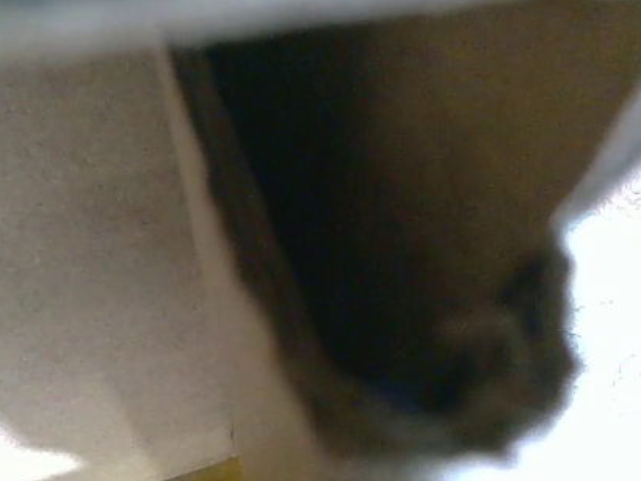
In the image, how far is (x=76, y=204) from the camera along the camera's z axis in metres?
0.134

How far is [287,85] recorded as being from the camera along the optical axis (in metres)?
0.141

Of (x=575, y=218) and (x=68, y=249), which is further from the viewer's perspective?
(x=575, y=218)

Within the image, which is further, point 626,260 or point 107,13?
point 626,260

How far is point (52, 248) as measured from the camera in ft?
0.443

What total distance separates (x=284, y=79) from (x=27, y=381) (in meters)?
0.094

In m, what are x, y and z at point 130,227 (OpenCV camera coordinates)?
(-0.044, -0.003, 0.141)

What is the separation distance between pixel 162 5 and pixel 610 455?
0.218 meters

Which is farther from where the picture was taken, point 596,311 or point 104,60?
point 596,311

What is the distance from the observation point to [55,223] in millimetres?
134

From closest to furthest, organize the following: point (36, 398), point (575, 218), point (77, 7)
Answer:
1. point (77, 7)
2. point (36, 398)
3. point (575, 218)

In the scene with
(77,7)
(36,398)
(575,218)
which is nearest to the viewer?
(77,7)

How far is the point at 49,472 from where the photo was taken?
0.149 m

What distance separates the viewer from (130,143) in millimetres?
135

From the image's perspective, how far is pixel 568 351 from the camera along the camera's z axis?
207mm

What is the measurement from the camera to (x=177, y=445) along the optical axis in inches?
6.35

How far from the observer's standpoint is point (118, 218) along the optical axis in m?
0.139

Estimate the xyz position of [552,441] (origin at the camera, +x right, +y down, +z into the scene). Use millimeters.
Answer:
(81, 70, 218)

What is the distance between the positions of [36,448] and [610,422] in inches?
7.62

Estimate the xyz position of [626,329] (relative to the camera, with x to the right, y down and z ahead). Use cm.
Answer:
(10.4, 3.1, 21.5)

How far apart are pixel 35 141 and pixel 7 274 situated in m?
0.031

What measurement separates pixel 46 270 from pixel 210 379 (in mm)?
51
